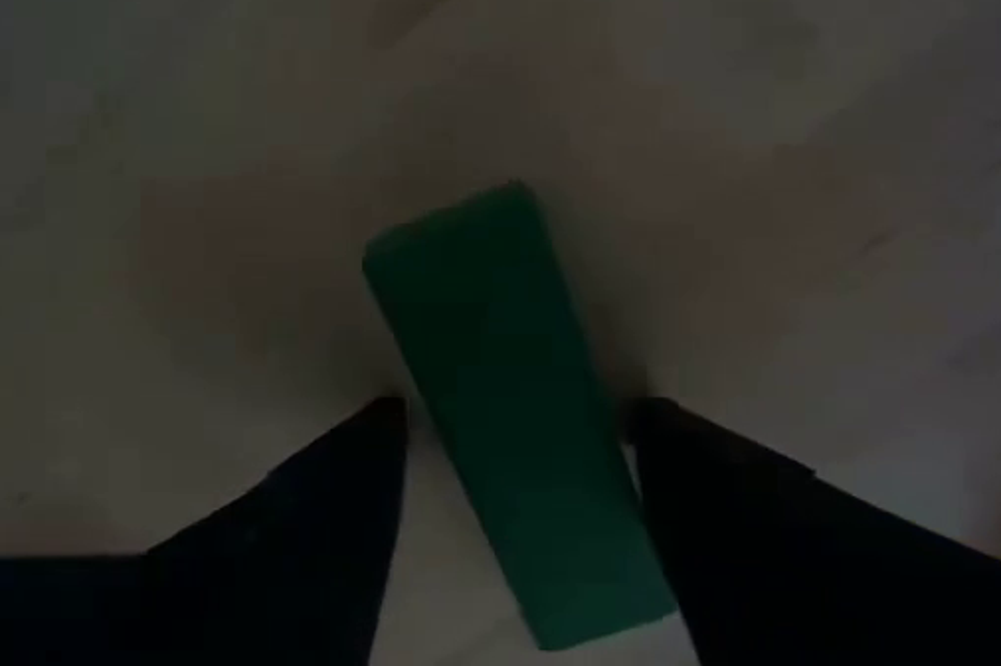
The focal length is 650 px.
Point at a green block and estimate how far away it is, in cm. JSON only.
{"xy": [463, 273], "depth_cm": 8.4}
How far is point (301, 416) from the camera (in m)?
0.099
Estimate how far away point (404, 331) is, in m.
0.087
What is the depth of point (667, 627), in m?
0.116
